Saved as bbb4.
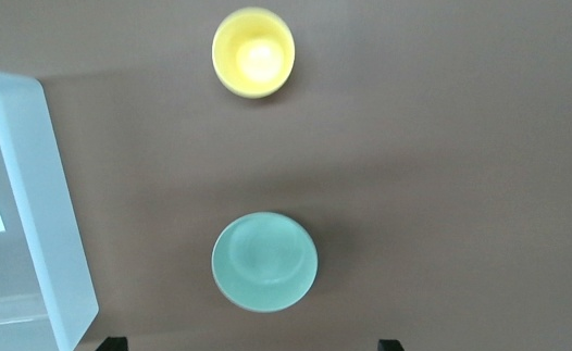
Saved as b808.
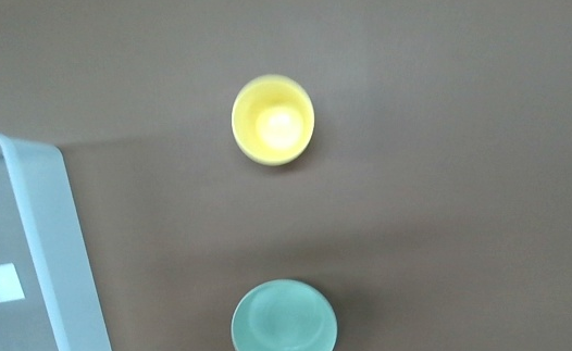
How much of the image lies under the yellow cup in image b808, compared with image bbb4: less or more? less
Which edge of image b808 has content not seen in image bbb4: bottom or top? top
